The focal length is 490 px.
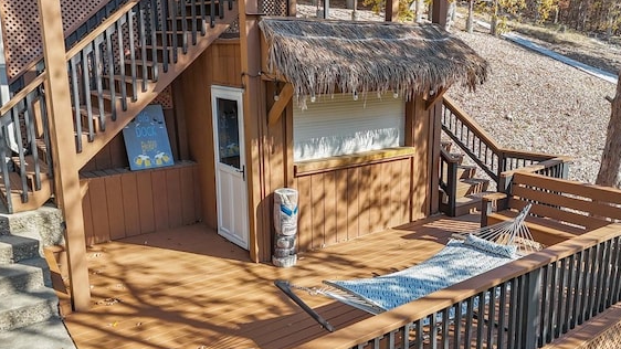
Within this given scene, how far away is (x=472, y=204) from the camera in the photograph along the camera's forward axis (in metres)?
7.03

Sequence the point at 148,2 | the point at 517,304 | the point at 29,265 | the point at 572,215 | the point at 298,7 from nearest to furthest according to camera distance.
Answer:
the point at 517,304 → the point at 29,265 → the point at 572,215 → the point at 148,2 → the point at 298,7

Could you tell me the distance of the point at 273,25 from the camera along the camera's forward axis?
4.81m

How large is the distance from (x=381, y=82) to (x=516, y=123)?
8976mm

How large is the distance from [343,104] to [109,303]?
3276mm

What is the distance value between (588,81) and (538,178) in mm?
13048

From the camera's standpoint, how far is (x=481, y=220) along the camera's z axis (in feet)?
19.7

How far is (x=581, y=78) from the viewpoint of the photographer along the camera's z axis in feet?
53.0

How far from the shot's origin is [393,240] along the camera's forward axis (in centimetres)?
604

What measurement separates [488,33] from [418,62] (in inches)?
692

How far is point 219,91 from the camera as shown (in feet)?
18.3

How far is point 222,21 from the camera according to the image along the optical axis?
18.0 feet

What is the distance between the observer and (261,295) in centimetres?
459

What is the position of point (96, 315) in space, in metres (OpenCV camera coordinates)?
(-1.82, 1.20, 4.25)

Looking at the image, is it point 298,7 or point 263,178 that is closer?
point 263,178

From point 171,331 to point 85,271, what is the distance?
940mm

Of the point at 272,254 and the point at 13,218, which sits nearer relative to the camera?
the point at 13,218

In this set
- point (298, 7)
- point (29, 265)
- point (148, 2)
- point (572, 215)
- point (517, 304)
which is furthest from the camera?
point (298, 7)

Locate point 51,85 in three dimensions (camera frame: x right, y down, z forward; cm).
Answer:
(-201, -69, 385)

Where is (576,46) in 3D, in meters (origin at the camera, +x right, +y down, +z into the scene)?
(12.22, -5.87, 22.40)

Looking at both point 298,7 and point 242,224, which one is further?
point 298,7

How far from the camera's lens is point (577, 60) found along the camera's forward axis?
64.8 feet

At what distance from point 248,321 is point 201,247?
1824mm
